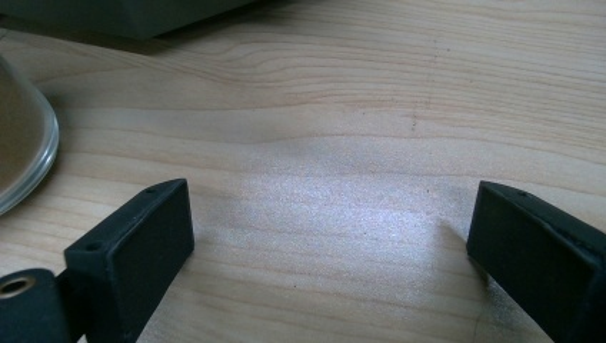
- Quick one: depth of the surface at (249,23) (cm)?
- ~9.0 cm
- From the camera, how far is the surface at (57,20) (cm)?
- ~8.2 cm
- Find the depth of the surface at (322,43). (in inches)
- ~3.4 in
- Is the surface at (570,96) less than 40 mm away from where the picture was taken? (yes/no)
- No
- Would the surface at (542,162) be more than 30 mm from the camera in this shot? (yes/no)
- Yes
